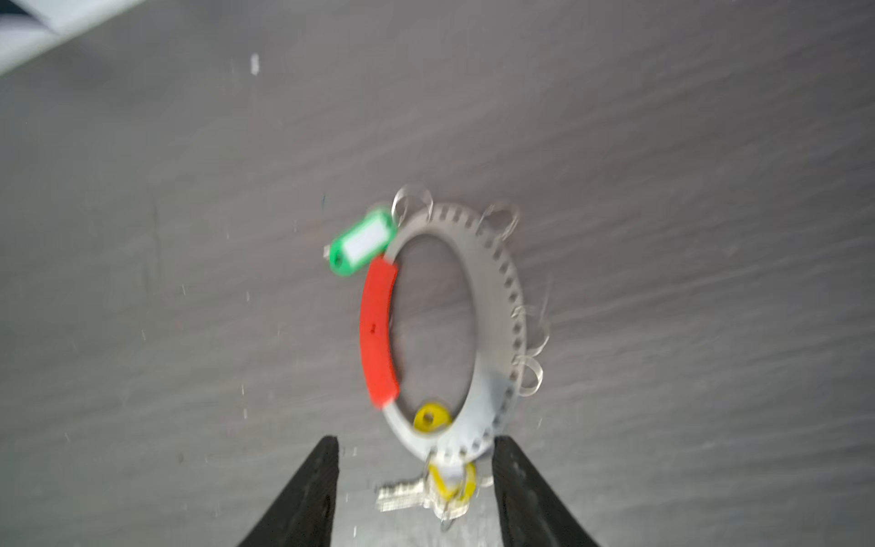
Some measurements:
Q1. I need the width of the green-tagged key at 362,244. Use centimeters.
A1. 2.4 centimeters

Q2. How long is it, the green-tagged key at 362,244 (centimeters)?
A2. 5.0 centimeters

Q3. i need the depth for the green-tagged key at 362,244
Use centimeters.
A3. 19.5 centimeters

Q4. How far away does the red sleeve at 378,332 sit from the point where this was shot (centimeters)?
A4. 18.0 centimeters

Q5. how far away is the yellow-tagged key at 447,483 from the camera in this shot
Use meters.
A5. 0.169 meters

